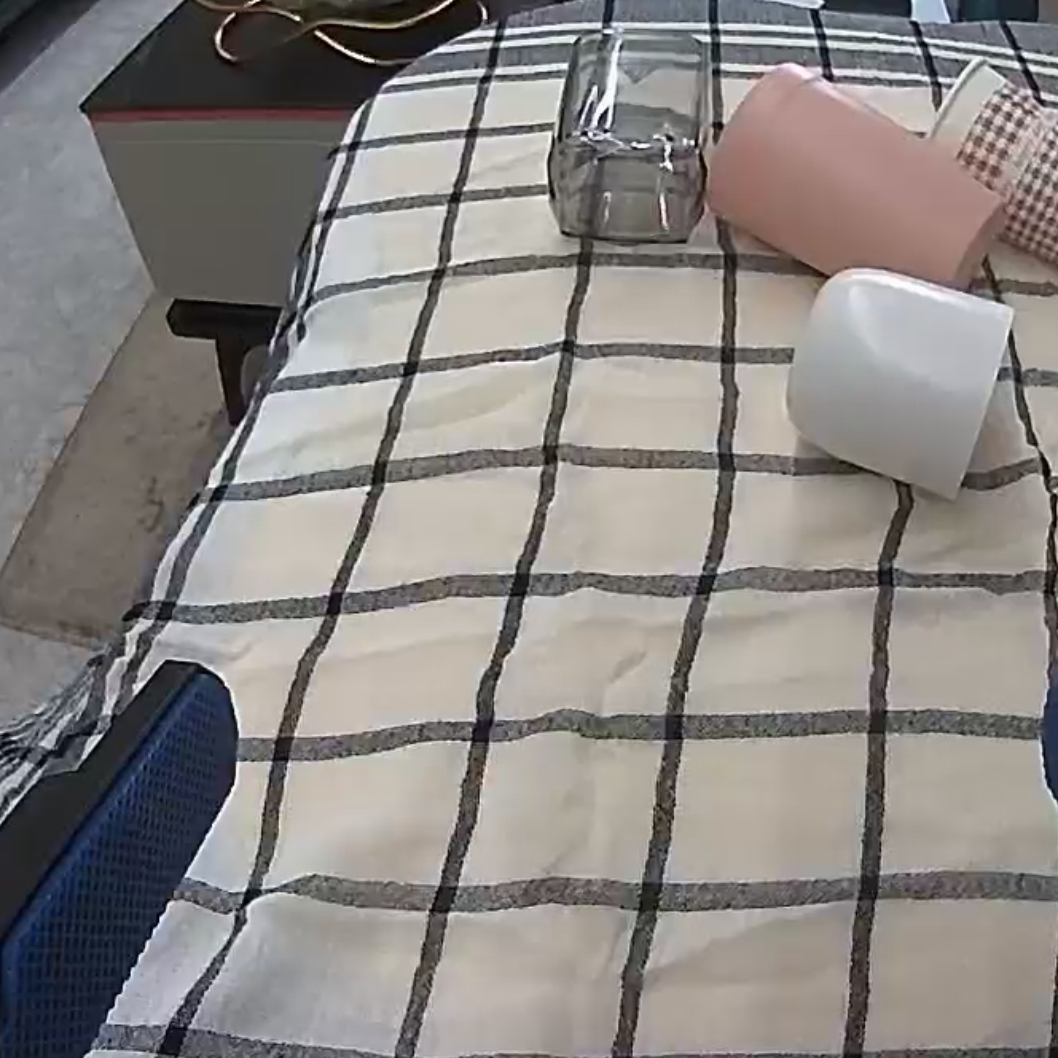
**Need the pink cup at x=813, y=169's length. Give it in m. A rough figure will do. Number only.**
0.11

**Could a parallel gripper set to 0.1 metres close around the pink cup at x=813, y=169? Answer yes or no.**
yes

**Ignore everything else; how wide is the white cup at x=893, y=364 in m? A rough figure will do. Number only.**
0.06

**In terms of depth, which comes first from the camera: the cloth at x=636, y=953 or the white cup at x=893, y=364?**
cloth

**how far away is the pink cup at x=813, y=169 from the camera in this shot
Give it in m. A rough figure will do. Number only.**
0.36

